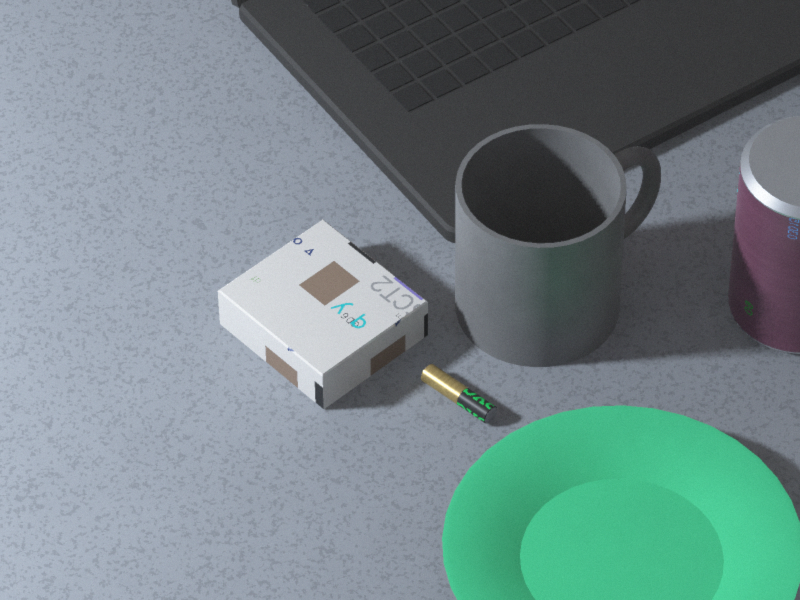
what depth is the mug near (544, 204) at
It's 6.2 ft away.

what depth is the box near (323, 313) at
It's 6.0 ft away.

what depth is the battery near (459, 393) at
It's 6.0 ft away.

